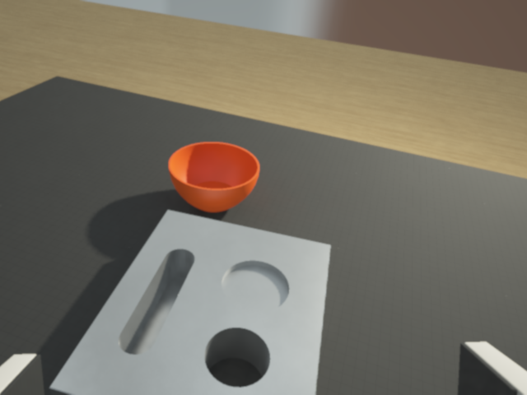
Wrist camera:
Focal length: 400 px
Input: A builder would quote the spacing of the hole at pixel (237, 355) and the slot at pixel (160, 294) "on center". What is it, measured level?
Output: 7 cm
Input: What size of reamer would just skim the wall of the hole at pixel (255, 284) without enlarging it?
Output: 5 cm
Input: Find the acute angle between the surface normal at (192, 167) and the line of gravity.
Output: 62 deg
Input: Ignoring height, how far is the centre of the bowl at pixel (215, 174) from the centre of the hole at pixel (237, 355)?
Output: 22 cm
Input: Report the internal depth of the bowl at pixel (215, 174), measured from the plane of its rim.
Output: 4 cm
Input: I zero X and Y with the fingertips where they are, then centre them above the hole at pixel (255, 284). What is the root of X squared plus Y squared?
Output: 16 cm
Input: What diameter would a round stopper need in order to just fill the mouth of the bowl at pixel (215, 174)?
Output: 9 cm
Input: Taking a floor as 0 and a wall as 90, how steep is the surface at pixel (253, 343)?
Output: 90 deg
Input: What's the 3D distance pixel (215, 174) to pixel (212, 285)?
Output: 19 cm
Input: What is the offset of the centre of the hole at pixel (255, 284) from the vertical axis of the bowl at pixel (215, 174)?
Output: 16 cm
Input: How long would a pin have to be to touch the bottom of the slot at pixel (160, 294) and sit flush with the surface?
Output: 3 cm
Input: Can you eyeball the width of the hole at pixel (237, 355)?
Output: 4 cm
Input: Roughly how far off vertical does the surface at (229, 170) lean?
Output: 33 deg
